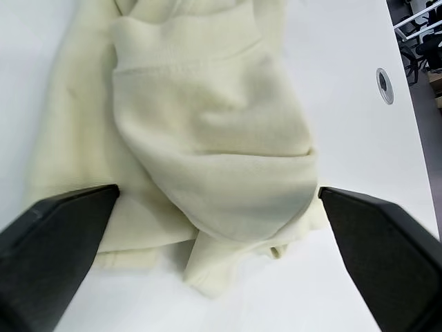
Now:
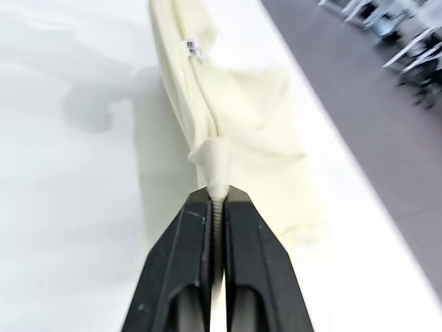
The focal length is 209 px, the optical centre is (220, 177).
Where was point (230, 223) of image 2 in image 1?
on the gripper
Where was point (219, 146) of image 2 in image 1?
moved
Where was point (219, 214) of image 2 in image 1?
moved
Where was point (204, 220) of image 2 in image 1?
on the gripper
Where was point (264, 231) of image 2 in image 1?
on the gripper
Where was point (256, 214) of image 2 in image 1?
on the gripper
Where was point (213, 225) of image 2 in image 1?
on the gripper
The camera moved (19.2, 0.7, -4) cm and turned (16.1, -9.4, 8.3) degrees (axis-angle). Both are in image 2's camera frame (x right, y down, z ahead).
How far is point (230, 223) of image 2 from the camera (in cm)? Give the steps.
Match in image 1: it moves with the camera, so can't triangulate
Depth ≈ 6.6 cm
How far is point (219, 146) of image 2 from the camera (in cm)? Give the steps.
Match in image 1: it moved, so can't triangulate
Depth ≈ 8.9 cm
